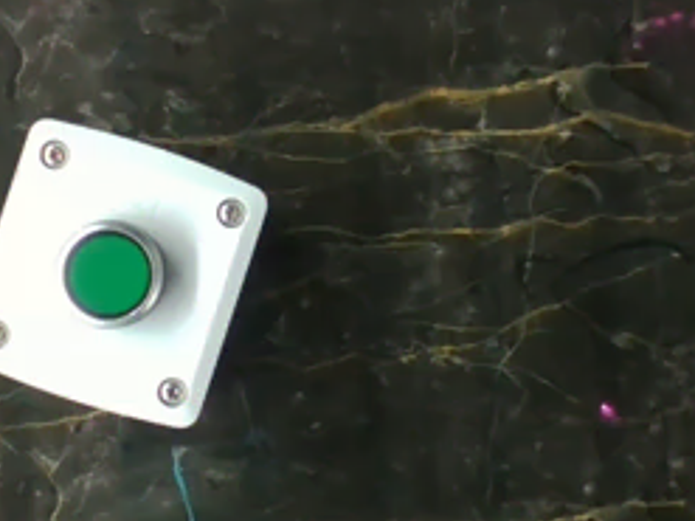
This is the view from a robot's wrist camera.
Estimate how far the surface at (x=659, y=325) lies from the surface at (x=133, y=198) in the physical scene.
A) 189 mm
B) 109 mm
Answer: A
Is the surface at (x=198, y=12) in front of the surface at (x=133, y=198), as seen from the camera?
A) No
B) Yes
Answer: A
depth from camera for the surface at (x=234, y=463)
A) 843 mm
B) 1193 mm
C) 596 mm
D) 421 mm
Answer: D
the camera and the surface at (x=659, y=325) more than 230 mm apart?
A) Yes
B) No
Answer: A
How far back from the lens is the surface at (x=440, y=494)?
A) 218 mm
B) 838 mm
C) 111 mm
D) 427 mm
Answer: D
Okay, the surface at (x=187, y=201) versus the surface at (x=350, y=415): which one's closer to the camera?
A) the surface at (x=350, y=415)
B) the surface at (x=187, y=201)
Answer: B
